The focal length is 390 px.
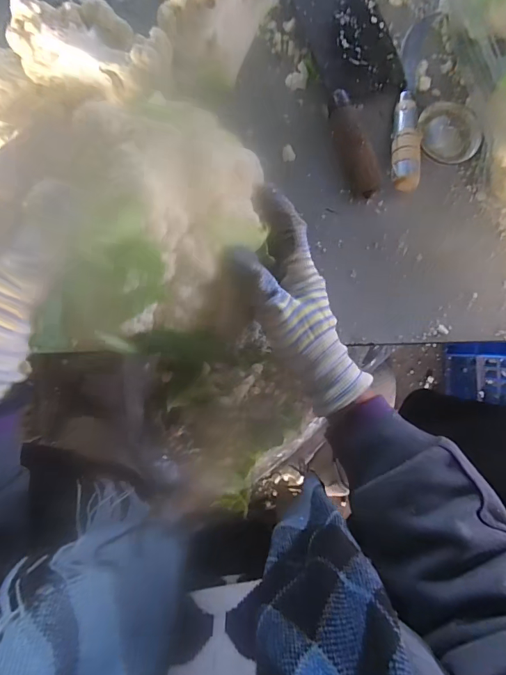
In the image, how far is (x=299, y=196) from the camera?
39.0 cm

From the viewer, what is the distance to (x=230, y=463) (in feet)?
2.101

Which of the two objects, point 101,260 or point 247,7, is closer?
point 101,260

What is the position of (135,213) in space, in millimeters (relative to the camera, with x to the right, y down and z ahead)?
(-71, -76, 237)

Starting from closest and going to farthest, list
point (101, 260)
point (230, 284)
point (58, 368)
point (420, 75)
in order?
point (101, 260), point (230, 284), point (420, 75), point (58, 368)

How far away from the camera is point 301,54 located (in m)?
0.385

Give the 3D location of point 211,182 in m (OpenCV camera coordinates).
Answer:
(-0.029, -0.108, 0.270)

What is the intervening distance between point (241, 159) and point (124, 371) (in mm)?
395

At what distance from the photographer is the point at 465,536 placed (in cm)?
24.3

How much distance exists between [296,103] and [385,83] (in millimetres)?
89

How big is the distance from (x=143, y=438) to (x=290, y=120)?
469mm

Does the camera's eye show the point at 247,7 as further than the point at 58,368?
No

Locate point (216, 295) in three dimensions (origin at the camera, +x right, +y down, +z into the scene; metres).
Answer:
(-0.027, -0.032, 0.291)

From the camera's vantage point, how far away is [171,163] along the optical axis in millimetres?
253

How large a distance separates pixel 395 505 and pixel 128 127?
0.306 metres

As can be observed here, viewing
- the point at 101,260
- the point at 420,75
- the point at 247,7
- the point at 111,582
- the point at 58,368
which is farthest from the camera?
the point at 58,368

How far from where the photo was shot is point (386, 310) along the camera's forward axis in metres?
0.383

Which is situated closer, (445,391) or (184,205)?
(184,205)

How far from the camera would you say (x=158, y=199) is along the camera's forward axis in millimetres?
244

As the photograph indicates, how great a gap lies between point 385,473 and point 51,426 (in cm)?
59.3

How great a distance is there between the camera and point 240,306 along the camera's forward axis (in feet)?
0.965

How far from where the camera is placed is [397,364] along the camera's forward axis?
697 mm

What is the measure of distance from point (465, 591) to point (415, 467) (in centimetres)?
7.3
